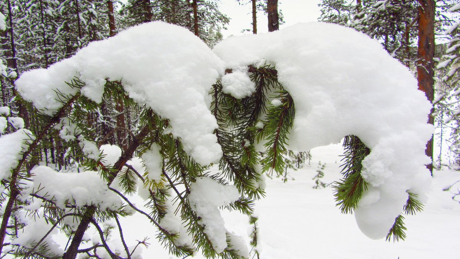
1. The snow on tree top at 303,67, length end to end?
A) 1841 mm
B) 906 mm
B) 906 mm
2. what's the real distance the clump of snow at 349,105 to the snow on tree top at 303,67
A) 297 mm
B) 137 mm
C) 643 mm
B) 137 mm
